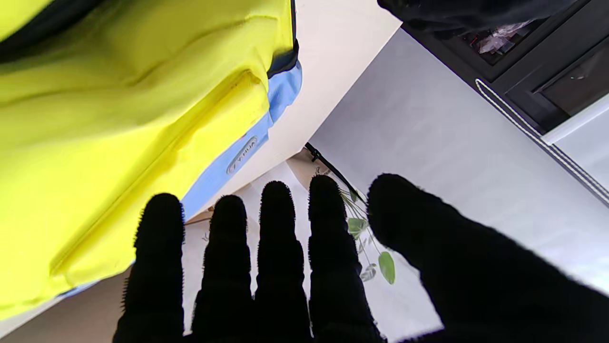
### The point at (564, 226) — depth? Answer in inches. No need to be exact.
It's about 31 inches away.

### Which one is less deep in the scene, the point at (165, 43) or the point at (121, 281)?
The point at (165, 43) is the nearer one.

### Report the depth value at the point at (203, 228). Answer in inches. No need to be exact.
26 inches.

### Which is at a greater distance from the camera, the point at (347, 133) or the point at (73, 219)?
Farther: the point at (347, 133)

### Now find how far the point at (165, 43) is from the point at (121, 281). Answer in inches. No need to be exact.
About 20 inches.

